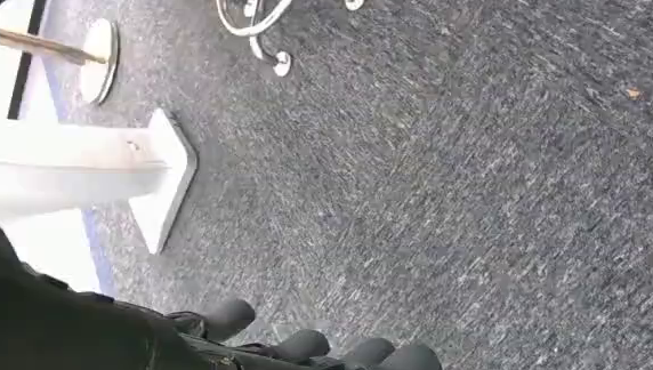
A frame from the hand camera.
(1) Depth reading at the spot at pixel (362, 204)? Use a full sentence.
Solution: The spot at pixel (362, 204) has a depth from the camera of 869 millimeters.
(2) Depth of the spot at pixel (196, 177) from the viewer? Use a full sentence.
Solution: The estimated depth of the spot at pixel (196, 177) from the camera is 1260 millimeters.
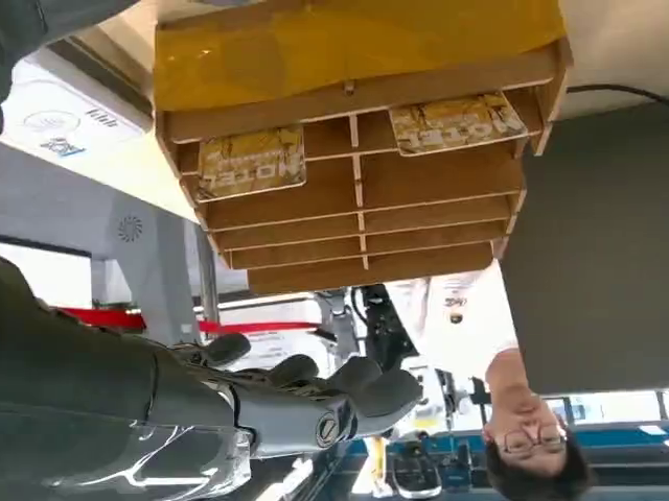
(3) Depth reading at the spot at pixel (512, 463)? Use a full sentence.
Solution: The spot at pixel (512, 463) has a depth from the camera of 944 millimeters.
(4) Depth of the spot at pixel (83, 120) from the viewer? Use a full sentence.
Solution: The estimated depth of the spot at pixel (83, 120) from the camera is 268 millimeters.
